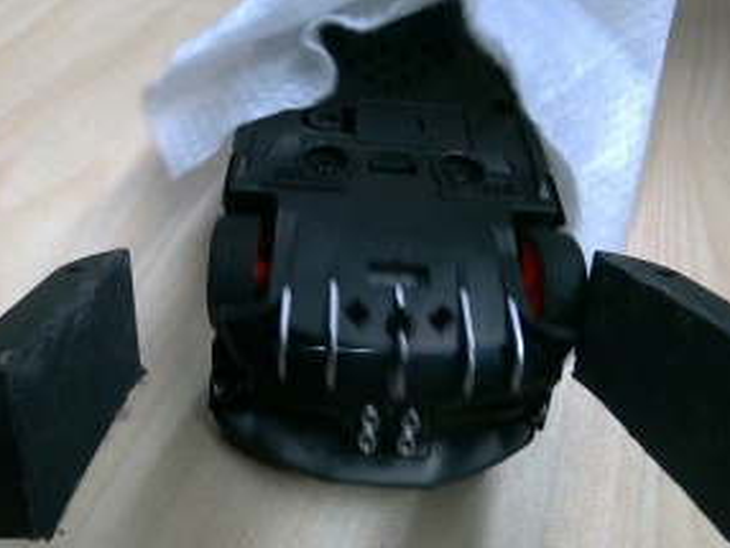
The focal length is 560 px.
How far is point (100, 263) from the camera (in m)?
0.09
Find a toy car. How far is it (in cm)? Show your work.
Position in the image: (396, 274)
Edge pixels: (213, 242), (575, 242)
Apparent size = 575 − 213 = 362 px
Real size ≈ 5.9 cm
Depth = focal length × real size ÷ apparent size = 560 × 5.9 ÷ 362 = 9.1 cm
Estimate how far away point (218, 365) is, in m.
0.09
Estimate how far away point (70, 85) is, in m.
0.16
